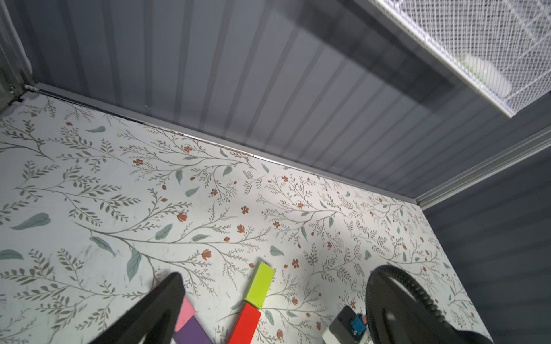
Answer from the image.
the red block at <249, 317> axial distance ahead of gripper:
101 mm
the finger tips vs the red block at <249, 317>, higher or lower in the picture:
higher
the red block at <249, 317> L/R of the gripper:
left
